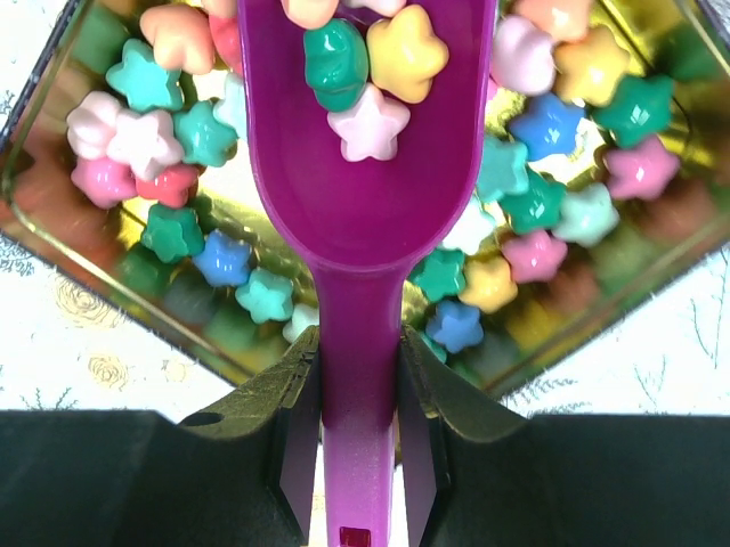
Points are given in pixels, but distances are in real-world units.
[request] Find the distance between the point at [516, 236] and the point at [516, 162].
[reply] Around 3.3cm.
[request] I want to know how far the point at [516, 162] is from the camera.
[reply] Around 15.1cm.
[request] Could you check if the point at [603, 76] is closer to the camera than 20cm? (yes/no)
[reply] Yes.
[request] What's the camera's distance to the point at [79, 100]?
[reply] Around 14.3cm.
[request] Which is at less depth: the point at [658, 278] or the point at [496, 396]?
[reply] The point at [658, 278].
[request] Tell me how far into the scene the point at [516, 236] sits, measured from the camera.
[reply] Around 17.4cm.
[request] What depth would a depth sensor at the camera report for the point at [580, 123]?
[reply] Around 15.7cm.
